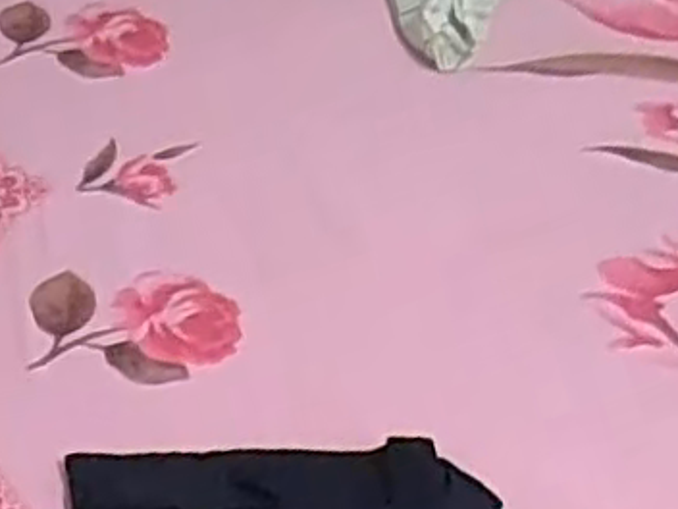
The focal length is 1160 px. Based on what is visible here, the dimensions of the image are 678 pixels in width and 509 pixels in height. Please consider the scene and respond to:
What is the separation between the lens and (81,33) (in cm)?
87.7

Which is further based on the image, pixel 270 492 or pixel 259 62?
pixel 259 62

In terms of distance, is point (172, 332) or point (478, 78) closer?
point (172, 332)

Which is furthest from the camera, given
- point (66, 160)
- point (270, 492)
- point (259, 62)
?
point (259, 62)

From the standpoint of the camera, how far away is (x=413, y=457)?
25.32 inches

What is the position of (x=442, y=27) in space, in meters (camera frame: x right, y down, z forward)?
(0.081, -0.178, 0.923)

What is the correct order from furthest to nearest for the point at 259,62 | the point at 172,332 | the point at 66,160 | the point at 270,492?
the point at 259,62, the point at 66,160, the point at 172,332, the point at 270,492

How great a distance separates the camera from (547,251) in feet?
2.610

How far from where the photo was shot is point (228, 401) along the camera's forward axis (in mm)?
668

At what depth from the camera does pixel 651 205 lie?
84.3 centimetres

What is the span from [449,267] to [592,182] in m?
0.146

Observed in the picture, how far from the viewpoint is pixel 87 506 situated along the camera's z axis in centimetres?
60.8

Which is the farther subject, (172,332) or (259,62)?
(259,62)

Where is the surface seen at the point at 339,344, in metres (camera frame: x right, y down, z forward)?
(0.000, 0.055, 0.708)

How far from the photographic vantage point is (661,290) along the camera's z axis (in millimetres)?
783

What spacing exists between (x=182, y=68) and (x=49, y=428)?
0.341 m

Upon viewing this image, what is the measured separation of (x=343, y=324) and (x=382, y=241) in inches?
3.13

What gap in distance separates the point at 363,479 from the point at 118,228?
0.806 ft

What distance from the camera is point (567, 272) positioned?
0.784 m

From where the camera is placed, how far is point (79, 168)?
790 millimetres

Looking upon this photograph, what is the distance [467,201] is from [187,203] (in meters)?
0.193

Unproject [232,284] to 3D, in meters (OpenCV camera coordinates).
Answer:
(-0.069, 0.019, 0.740)

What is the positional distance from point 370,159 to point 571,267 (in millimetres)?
158
